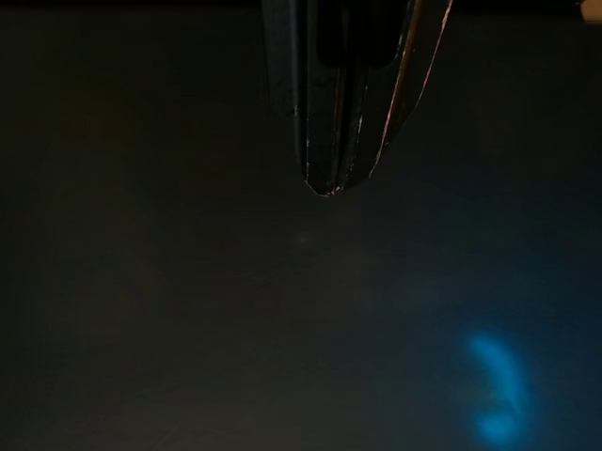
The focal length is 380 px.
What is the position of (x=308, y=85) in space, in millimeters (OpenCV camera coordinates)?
(1, -27, 76)

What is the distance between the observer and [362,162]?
0.086 m

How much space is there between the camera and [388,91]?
75 mm

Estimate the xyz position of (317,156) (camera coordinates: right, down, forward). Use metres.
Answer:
(0.004, -0.015, 0.088)

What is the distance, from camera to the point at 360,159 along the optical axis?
85 mm

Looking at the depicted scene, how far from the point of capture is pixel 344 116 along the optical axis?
0.080m

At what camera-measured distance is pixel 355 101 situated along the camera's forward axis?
78 mm

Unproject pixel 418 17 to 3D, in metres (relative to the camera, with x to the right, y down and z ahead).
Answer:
(0.019, -0.032, 0.060)

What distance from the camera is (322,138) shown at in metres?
0.085

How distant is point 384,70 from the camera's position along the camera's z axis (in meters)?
0.073

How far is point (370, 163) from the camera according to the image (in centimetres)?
8.7

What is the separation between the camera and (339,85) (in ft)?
0.251
